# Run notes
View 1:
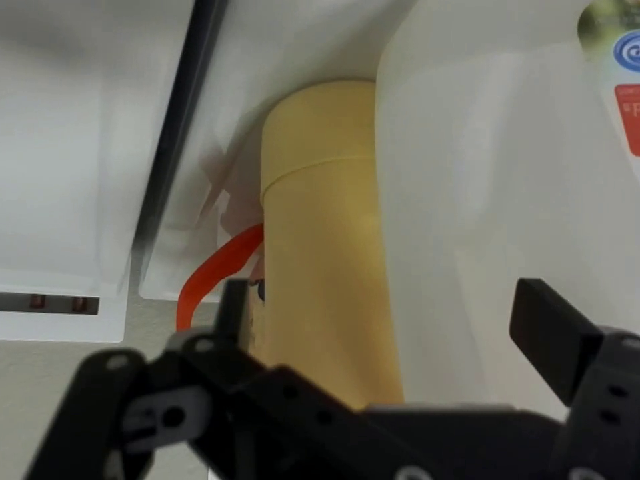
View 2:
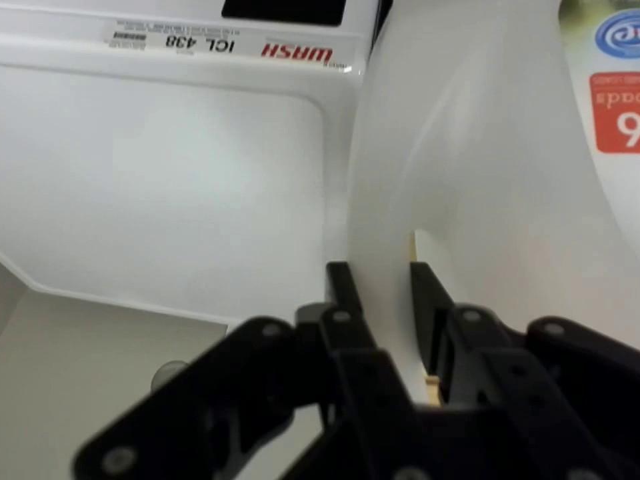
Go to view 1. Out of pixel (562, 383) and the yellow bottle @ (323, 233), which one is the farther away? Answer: The yellow bottle @ (323, 233) is further.
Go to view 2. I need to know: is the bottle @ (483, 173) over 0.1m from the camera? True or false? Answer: true
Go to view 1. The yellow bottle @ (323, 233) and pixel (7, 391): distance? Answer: approx 0.66m
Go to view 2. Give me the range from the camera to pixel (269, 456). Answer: I'd say 0.97m.
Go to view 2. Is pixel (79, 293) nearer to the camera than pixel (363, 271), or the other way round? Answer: Pretty sure it's pixel (363, 271).
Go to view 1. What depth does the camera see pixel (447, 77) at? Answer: Its depth is about 0.20m.
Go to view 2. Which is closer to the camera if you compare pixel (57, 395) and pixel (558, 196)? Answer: Pixel (558, 196) is closest.
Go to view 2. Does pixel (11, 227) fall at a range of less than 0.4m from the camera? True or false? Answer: false
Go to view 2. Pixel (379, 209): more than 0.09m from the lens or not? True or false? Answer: true
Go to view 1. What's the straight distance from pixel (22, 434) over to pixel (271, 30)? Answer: The distance is about 0.70m.
